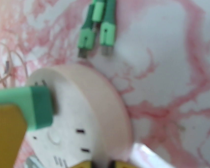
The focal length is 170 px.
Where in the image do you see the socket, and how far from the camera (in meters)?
(93,107), 0.086 meters

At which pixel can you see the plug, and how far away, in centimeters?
(37, 109), 8.7 centimeters

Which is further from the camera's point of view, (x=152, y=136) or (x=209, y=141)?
(x=152, y=136)

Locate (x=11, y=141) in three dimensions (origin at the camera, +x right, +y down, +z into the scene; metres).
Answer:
(-0.042, 0.026, 0.062)

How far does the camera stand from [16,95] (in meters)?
0.080

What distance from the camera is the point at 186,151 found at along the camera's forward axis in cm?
8.3

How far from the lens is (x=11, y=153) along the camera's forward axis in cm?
5.9

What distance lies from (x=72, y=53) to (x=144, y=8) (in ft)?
0.219

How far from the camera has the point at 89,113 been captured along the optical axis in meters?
0.085

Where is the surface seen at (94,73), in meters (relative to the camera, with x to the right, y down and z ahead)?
(-0.007, -0.007, 0.107)

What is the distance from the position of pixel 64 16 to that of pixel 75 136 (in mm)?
95

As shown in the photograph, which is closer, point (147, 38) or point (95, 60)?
point (147, 38)

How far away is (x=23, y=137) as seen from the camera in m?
0.072

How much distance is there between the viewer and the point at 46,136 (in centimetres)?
11.4

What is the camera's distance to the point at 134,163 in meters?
0.108

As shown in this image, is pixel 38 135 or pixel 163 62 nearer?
pixel 163 62

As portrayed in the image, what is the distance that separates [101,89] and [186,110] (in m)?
0.051

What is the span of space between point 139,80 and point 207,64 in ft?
0.137
